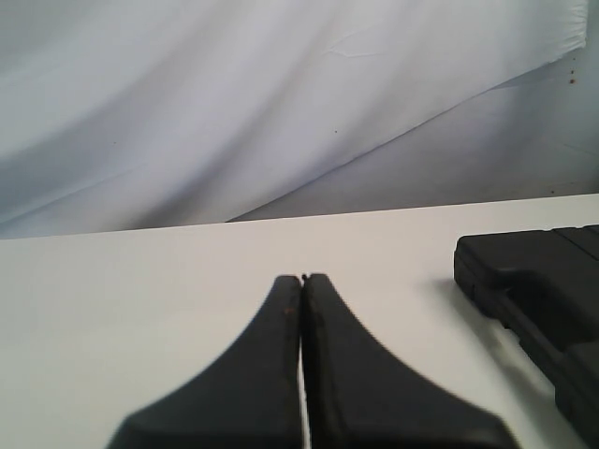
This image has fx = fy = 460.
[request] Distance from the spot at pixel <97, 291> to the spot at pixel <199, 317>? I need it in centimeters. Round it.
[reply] 14 cm
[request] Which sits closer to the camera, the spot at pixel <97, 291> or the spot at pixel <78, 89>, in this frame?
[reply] The spot at pixel <97, 291>
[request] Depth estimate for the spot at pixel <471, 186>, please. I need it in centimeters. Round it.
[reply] 103 cm
